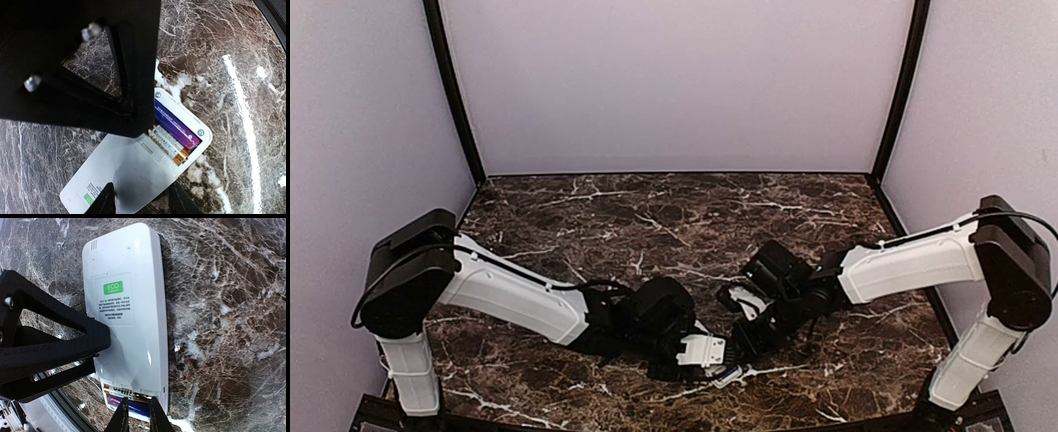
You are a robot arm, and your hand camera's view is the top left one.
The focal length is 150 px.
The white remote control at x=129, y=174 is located 14 millimeters from the end effector's fingertips.
